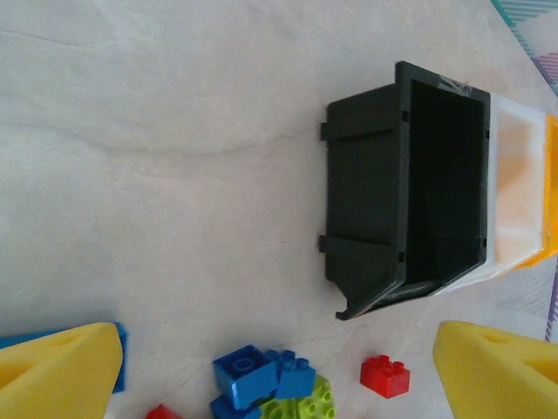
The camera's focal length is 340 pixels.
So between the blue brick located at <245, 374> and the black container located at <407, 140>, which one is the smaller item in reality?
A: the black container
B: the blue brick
B
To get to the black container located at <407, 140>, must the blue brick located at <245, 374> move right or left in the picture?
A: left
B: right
B
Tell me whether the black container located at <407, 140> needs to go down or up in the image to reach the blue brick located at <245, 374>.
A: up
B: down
B
